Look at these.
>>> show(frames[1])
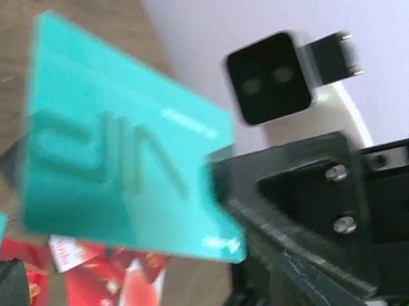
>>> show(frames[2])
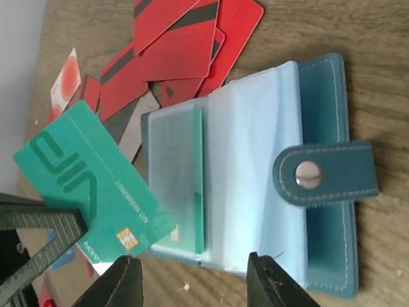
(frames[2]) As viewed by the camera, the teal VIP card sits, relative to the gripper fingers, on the left.
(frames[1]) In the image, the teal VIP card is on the left.
